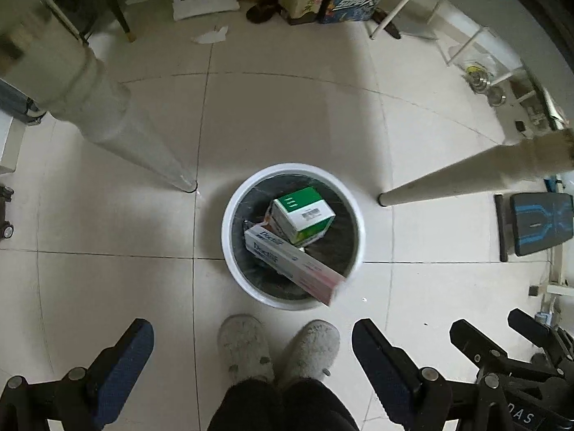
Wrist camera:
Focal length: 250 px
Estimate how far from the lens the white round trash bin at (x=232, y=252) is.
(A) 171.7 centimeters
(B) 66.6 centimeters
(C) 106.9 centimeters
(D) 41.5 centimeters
D
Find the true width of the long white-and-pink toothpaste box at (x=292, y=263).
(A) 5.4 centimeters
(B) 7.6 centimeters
A
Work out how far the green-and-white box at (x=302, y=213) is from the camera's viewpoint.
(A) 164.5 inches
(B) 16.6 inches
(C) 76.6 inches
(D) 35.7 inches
B
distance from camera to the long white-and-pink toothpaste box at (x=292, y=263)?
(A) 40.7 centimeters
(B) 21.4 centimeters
A
